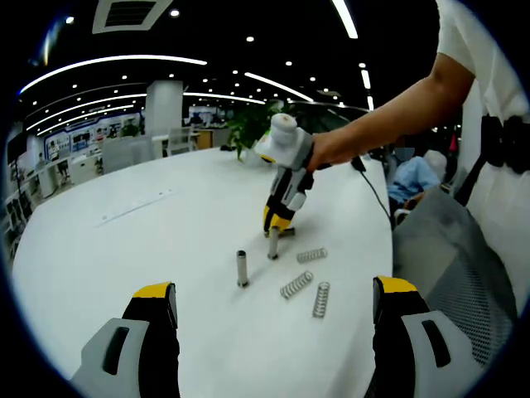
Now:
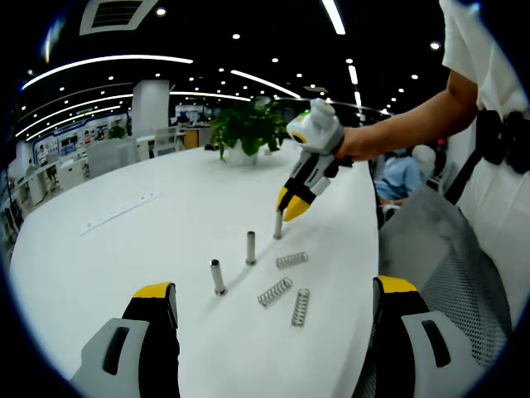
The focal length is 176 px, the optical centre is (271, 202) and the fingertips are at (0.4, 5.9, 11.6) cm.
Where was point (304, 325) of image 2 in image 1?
[324, 317]
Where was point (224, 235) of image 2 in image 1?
[238, 233]
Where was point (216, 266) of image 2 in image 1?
[242, 257]
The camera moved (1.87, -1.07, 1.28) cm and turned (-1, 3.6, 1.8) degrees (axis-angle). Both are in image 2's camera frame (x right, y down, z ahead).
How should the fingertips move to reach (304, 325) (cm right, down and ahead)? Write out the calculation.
Match in image 1: (324, 317)
Lens distortion: too large to triangulate
Depth ≈ 17.5 cm
Right of the camera ≈ 4.0 cm
Down from the camera ≈ 15.1 cm
Offset = (right, down, depth) - fingertips = (4.0, 15.1, 17.5) - (0.4, 5.9, 11.6) = (3.6, 9.2, 5.9) cm
Is that point where the fingertips would close? no
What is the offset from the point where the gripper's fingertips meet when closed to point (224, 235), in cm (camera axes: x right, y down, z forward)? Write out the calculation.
Match in image 1: (238, 233)
Lens distortion: too large to triangulate
Depth ≈ 32.5 cm
Right of the camera ≈ -9.1 cm
Down from the camera ≈ 6.4 cm
Offset = (right, down, depth) - fingertips = (-9.1, 6.4, 32.5) - (0.4, 5.9, 11.6) = (-9.5, 0.5, 20.9) cm
Is that point where the fingertips would close? no
